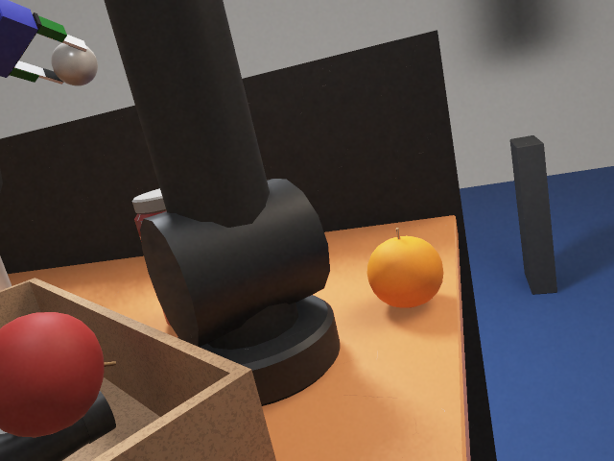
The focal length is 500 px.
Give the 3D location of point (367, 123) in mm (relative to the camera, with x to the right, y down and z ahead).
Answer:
(84, -148, 692)

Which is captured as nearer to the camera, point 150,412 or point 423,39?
point 150,412

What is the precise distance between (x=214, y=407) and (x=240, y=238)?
13.1 cm

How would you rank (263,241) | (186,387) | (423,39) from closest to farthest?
(186,387), (263,241), (423,39)

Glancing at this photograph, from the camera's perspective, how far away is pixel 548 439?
4.807 feet

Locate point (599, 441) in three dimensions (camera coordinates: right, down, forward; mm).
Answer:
(821, 592, 1420)

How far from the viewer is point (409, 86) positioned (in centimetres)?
66.4

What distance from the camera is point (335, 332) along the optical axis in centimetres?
39.2

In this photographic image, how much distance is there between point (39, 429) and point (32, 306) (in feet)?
1.028

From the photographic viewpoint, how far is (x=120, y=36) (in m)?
0.327

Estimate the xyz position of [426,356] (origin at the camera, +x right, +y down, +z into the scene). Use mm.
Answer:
(88, 93, 369)

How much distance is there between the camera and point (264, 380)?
0.344 metres

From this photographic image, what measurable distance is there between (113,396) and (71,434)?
10.4cm

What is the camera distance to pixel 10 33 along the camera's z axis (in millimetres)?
664

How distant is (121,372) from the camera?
0.395 meters

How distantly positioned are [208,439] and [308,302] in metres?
0.196

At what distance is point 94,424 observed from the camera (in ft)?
1.019

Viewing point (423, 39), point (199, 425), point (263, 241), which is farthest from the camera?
point (423, 39)

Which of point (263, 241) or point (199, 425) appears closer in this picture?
point (199, 425)

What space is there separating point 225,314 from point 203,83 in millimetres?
154

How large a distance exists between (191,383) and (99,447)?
0.103 meters

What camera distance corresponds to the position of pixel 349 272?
571mm

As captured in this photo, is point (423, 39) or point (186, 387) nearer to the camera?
point (186, 387)
